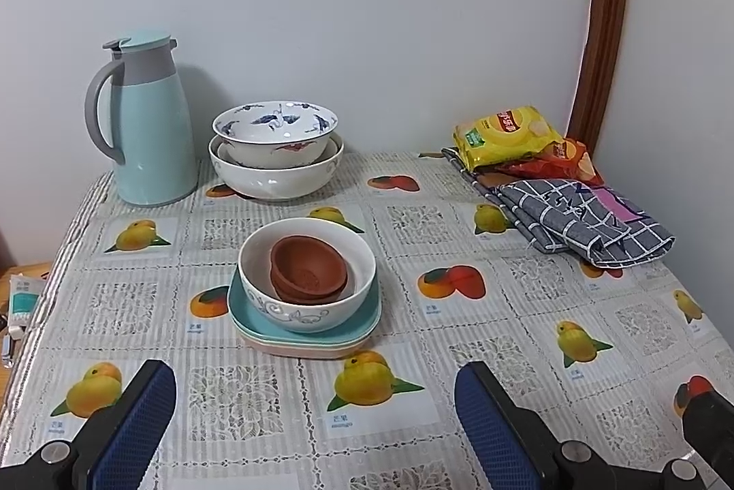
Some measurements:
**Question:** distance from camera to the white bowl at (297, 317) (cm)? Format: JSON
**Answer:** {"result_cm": 34.1}

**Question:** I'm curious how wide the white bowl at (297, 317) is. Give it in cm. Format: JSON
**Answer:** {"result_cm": 12.0}

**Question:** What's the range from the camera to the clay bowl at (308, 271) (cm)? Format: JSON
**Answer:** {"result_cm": 40.0}

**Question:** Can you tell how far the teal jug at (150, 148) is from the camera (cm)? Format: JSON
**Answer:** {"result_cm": 53.0}

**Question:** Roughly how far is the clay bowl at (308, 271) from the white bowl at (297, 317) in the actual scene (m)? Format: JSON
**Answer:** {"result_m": 0.069}

